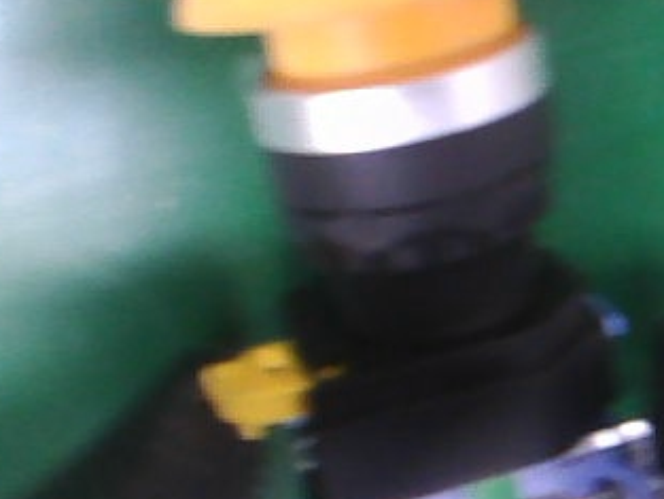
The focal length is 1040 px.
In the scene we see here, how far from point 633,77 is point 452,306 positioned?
0.038 meters

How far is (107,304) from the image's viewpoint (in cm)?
12.0

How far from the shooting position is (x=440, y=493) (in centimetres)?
10.6

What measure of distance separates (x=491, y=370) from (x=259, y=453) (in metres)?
0.035

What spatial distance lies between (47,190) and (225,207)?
0.061 feet

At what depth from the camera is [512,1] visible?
10.3 cm

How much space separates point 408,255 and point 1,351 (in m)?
0.048

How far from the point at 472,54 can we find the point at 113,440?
1.81 inches

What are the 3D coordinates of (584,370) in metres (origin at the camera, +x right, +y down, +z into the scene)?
(0.025, 0.012, 0.104)

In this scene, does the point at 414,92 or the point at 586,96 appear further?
the point at 586,96

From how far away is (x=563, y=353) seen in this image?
102 mm

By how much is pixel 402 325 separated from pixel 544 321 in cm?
1.4

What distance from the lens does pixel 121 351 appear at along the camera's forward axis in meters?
0.122

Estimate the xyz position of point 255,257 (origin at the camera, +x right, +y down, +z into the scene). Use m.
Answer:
(-0.009, 0.001, 0.120)

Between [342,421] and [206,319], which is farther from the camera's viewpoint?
[206,319]

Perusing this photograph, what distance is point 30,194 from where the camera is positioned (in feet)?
0.379

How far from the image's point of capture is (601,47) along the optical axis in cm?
11.7

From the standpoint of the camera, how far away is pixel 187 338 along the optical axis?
0.122 meters

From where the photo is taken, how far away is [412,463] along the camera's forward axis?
103 mm

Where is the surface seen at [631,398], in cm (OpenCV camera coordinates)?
(3.8, 1.9, 13.1)

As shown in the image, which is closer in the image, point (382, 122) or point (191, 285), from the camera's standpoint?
point (382, 122)
